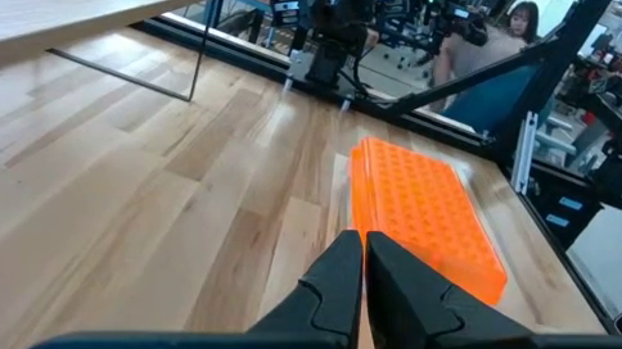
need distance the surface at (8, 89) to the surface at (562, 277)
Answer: 644mm.
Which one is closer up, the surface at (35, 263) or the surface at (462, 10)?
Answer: The surface at (35, 263).
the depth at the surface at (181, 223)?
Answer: 348mm.
